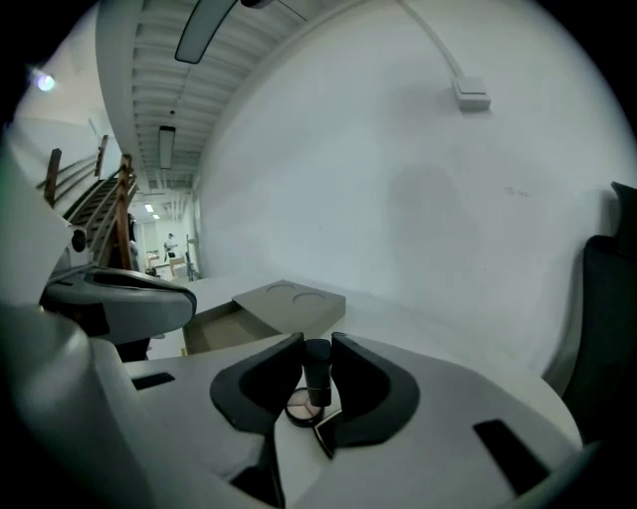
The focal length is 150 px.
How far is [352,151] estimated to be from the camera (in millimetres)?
417

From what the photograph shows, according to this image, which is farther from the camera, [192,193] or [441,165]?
[192,193]

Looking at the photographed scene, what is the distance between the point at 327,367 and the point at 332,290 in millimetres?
449

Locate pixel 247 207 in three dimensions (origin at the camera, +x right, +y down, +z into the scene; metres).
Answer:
(-0.465, -0.329, 0.904)

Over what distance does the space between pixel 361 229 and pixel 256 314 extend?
1.222 ft

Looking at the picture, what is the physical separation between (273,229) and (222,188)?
0.962 meters

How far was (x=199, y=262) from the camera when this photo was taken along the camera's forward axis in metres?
2.708

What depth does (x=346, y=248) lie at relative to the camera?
49.5cm

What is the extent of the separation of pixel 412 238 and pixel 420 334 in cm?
24.0

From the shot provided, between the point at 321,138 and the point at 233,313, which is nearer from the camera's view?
the point at 233,313

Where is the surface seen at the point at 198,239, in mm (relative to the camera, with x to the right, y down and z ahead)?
(-2266, -346, 2391)

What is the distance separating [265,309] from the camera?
312 mm

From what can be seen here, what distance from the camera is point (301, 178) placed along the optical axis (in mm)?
572

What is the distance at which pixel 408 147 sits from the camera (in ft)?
1.033

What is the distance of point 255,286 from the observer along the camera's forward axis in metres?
0.579

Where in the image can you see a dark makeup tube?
[317,370]

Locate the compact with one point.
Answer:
[300, 406]

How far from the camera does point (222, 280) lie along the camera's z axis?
646 millimetres

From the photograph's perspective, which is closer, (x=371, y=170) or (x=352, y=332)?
(x=352, y=332)
